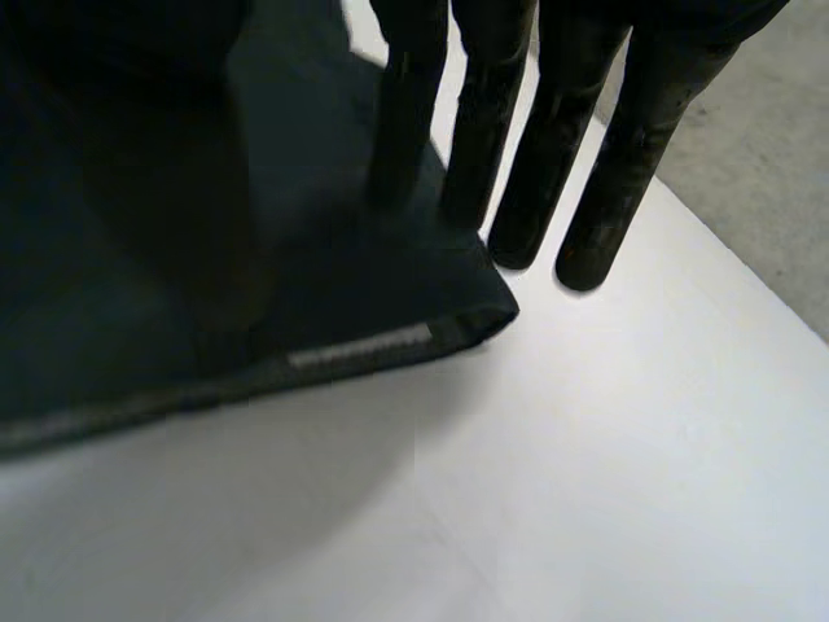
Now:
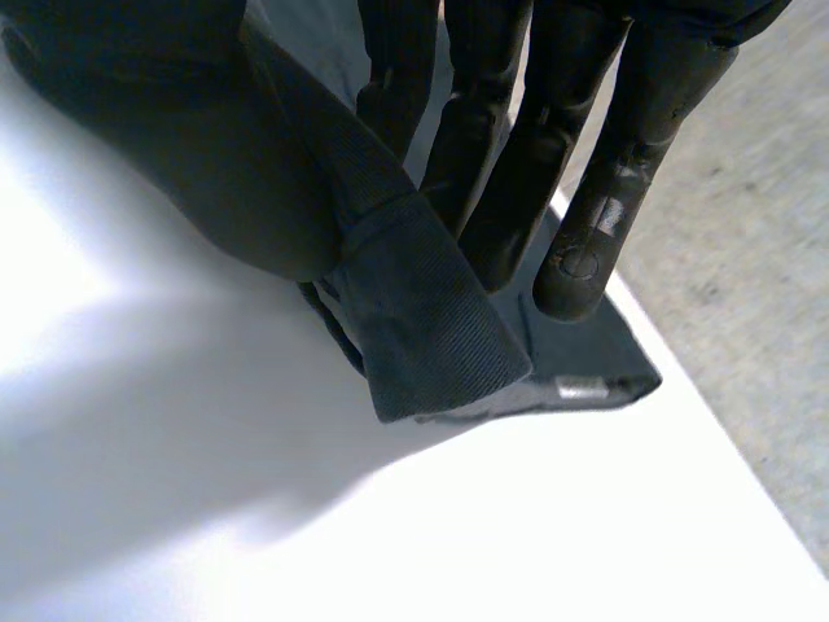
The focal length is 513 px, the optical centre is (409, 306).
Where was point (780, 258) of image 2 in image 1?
[766, 55]
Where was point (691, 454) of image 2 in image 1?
[691, 273]
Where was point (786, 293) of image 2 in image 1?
[778, 92]
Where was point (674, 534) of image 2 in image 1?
[668, 338]
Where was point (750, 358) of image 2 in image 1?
[750, 172]
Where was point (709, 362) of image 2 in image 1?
[708, 187]
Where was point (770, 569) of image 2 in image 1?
[785, 366]
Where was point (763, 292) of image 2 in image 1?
[753, 97]
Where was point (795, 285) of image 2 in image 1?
[786, 80]
